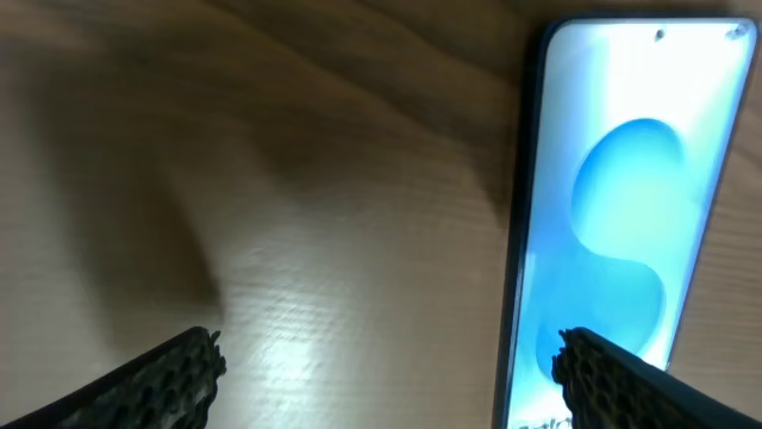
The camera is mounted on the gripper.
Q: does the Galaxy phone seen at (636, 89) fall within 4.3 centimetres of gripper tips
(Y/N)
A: N
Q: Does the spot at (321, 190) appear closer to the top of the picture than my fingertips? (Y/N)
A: Y
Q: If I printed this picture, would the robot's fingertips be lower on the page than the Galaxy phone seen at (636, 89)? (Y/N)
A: Y
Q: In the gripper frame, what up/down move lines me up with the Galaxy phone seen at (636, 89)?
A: 5.6 centimetres up
